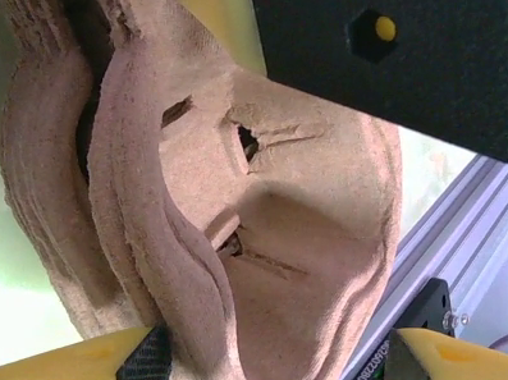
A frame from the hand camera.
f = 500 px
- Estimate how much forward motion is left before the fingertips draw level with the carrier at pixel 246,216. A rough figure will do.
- 7 centimeters
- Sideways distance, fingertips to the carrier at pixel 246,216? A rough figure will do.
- 1 centimeter left
